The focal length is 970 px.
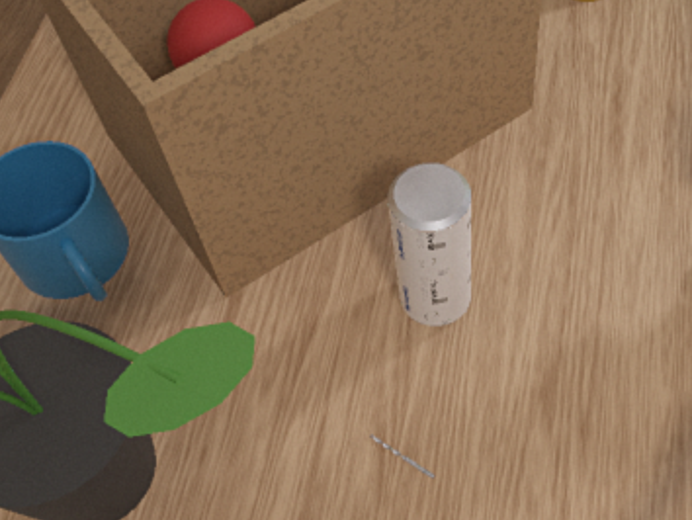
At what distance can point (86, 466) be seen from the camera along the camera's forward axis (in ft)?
1.855

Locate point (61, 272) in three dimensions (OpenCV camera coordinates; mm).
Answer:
(-206, 9, 723)

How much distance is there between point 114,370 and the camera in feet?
1.955

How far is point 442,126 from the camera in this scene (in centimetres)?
74.3

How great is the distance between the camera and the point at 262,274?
0.744 meters

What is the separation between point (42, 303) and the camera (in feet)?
2.471

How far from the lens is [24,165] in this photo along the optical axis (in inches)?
29.24

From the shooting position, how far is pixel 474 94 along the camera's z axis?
73.8 centimetres

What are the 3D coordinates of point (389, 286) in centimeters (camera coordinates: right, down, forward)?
(3.3, 2.0, 72.7)

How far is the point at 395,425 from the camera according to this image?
2.194 ft

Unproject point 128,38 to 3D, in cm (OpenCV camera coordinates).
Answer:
(-16.7, -17.1, 75.8)

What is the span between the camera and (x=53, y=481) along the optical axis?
0.563m
